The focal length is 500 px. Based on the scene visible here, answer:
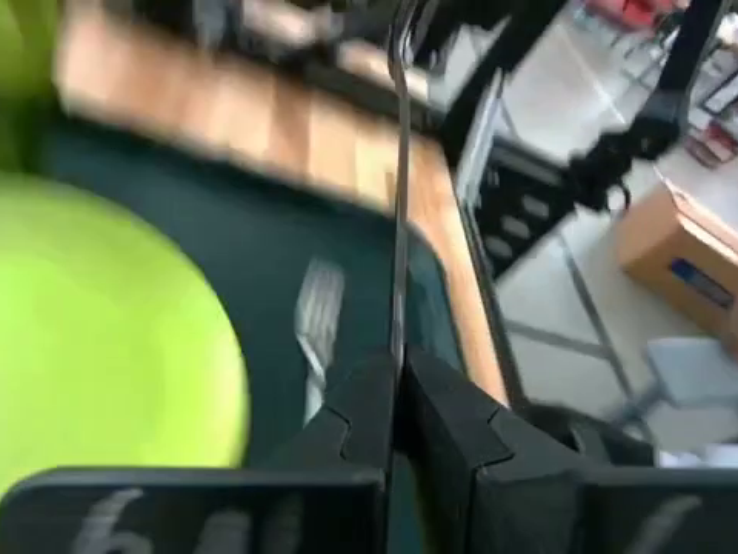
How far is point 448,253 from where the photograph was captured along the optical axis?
0.502 metres

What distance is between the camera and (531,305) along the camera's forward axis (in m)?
1.931

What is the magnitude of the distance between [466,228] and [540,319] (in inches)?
57.52

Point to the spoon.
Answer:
[397,347]

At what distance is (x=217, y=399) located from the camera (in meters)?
0.270

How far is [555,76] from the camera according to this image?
4.464 metres

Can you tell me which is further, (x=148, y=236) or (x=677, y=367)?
(x=677, y=367)

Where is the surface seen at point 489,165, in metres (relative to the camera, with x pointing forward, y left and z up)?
(0.668, -0.160, 0.148)

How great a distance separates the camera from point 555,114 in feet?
12.543

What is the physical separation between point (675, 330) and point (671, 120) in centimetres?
207.0

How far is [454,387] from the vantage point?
0.082 metres

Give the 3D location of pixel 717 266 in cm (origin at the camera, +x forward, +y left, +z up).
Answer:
(219.4, -151.7, 4.4)

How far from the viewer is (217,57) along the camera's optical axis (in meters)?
0.534

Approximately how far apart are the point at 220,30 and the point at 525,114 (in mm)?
3374

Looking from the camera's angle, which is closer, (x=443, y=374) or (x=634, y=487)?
(x=634, y=487)

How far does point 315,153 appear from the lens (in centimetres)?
50.7

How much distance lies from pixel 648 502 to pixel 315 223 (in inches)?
16.12

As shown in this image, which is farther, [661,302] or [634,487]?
[661,302]
